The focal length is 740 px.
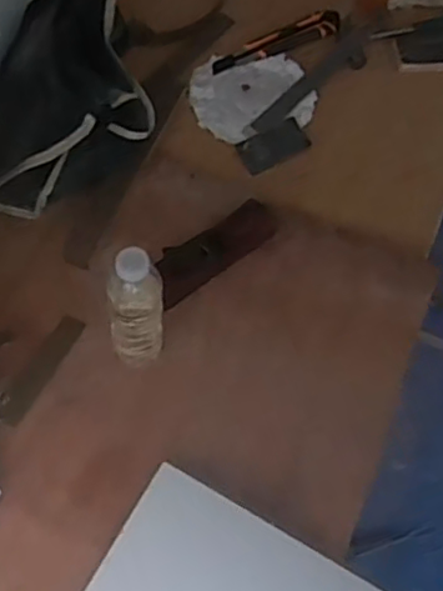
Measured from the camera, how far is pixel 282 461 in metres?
0.801

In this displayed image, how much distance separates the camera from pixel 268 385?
84.6 centimetres

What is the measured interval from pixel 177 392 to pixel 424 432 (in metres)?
0.769

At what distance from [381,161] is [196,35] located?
0.348m

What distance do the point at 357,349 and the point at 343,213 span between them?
0.646 feet

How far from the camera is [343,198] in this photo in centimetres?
97.7

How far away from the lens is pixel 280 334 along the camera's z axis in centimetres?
87.8

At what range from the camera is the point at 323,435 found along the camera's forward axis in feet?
2.685

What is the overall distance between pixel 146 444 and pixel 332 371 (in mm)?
227

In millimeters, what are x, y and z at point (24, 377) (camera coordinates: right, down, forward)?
(-222, 92, 838)

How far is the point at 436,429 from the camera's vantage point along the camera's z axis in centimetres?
143.9

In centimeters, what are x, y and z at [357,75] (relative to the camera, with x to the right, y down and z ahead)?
(20.2, -32.7, 108.6)

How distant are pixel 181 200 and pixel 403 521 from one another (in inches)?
30.98

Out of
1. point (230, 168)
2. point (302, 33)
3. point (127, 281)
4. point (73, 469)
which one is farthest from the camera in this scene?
point (302, 33)

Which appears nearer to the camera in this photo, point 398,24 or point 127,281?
point 127,281

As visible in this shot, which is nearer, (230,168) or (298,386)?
(298,386)

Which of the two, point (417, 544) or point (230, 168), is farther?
point (417, 544)

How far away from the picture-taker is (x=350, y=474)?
2.614ft

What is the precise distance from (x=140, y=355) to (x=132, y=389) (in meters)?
0.043

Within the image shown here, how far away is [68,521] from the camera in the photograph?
0.756 metres

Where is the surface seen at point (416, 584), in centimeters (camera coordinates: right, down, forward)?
(33.3, 49.3, 130.6)

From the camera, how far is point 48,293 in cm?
88.9

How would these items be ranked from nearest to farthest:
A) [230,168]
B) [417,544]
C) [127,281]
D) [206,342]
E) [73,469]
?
1. [127,281]
2. [73,469]
3. [206,342]
4. [230,168]
5. [417,544]
